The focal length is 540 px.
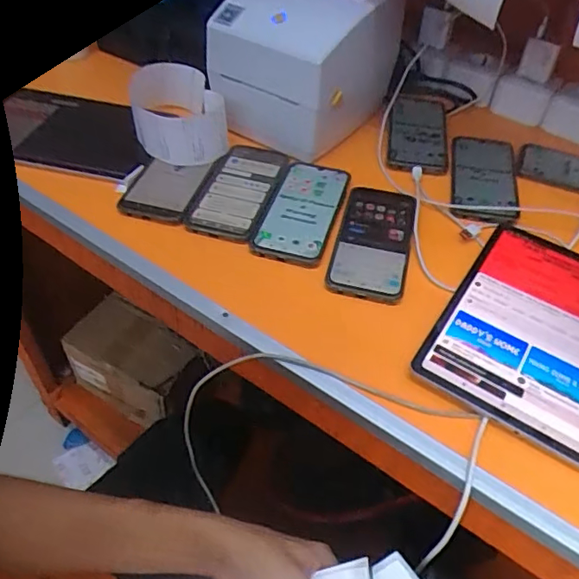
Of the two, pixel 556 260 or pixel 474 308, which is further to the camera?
pixel 556 260

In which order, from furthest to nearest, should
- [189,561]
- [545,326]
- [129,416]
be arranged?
[129,416] > [545,326] > [189,561]

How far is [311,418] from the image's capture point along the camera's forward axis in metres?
0.505

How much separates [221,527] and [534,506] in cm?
24.8

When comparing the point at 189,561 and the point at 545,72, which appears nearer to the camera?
the point at 189,561

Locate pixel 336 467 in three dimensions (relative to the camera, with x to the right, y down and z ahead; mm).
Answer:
(76, 286, 863)

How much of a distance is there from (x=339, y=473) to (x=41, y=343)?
0.674 meters

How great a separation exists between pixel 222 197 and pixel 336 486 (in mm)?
507

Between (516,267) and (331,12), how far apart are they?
0.395m

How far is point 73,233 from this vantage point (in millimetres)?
587

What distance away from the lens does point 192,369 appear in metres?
1.080

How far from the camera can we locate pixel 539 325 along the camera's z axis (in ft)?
1.693

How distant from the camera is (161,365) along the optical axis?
108.8cm

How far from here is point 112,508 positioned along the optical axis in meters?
0.459

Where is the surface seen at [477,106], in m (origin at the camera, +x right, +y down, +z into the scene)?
(0.287, -0.279, 0.822)

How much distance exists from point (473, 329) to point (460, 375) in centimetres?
5.6

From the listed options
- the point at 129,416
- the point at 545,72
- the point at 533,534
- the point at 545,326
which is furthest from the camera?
the point at 129,416

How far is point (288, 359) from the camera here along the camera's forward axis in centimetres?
48.9

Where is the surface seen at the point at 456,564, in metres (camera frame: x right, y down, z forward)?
(0.267, 0.440, 0.859)

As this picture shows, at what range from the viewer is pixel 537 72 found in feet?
2.603

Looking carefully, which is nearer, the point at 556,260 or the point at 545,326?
the point at 545,326

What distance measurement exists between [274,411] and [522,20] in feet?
2.182

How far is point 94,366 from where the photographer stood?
1.107 m
